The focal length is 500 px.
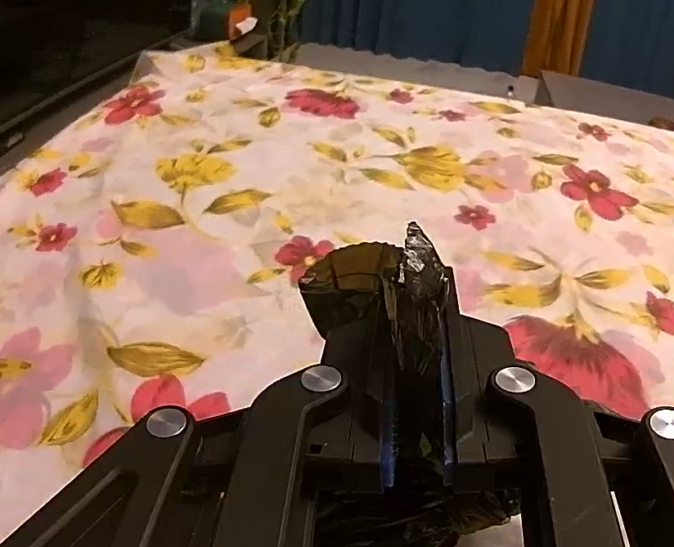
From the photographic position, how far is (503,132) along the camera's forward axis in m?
0.418

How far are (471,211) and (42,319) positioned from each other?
0.870 feet

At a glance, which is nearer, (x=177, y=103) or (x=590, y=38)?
(x=177, y=103)

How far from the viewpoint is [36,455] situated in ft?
0.544

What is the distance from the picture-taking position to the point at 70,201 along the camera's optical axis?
11.72 inches

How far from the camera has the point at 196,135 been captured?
38.1 centimetres

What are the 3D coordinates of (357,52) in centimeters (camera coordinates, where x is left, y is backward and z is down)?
(-10.0, -284.2, -134.2)

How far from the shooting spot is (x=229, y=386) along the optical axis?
20.6 cm

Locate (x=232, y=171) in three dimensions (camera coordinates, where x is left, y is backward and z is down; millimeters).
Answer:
(74, -342, -69)

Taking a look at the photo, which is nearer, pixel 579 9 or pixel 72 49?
pixel 72 49

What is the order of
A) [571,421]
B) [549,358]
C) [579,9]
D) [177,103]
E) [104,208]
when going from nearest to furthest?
1. [571,421]
2. [549,358]
3. [104,208]
4. [177,103]
5. [579,9]

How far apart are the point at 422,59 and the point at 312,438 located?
3.083 meters

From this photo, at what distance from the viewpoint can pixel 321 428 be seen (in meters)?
0.078

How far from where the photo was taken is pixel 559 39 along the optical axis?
98.92 inches

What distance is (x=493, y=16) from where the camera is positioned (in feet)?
8.351

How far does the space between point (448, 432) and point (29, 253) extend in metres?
0.269

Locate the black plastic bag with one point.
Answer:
(392, 296)

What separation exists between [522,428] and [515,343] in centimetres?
16.6
